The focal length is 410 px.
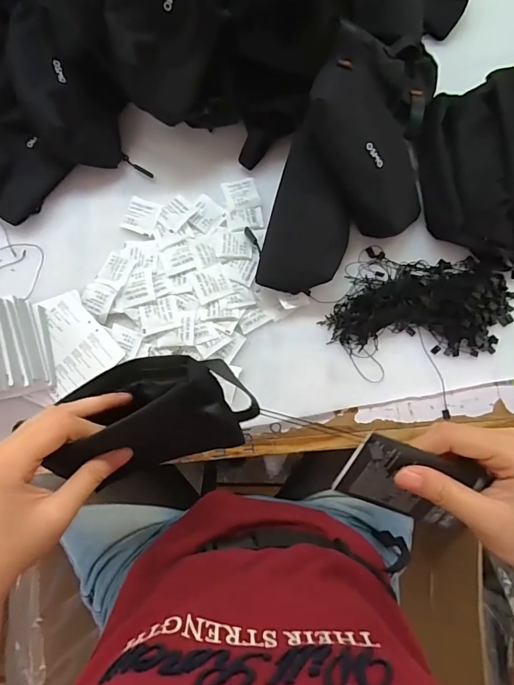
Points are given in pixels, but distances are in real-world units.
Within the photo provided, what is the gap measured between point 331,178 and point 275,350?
0.622 feet

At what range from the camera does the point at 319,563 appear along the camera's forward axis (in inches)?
12.83

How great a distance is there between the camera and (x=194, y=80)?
42.4 cm

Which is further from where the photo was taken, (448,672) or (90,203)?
(448,672)

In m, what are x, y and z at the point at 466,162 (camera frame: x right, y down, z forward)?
(0.229, -0.198, 0.453)

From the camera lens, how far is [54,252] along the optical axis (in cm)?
47.3

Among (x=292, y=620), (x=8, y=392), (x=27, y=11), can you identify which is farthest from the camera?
(x=27, y=11)

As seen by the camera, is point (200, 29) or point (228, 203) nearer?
point (200, 29)

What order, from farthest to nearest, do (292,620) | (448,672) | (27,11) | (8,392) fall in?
(448,672)
(27,11)
(8,392)
(292,620)

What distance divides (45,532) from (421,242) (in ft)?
1.53

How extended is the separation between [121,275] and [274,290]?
0.17 meters

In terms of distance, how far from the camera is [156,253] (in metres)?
0.46

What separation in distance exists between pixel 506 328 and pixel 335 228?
9.02 inches

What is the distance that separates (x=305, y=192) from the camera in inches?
16.97

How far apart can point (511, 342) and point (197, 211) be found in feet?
1.27

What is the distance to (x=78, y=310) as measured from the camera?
0.46 metres

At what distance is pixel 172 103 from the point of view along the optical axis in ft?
1.40

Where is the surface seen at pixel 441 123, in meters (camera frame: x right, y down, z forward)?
(0.207, -0.246, 0.464)

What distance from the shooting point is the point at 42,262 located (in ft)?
1.54

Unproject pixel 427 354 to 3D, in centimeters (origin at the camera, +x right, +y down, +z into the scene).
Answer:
(19.2, 1.4, 46.5)

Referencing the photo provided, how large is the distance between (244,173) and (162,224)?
11.6cm

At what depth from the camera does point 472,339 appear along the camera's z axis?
454 millimetres

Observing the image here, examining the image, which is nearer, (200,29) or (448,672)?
(200,29)
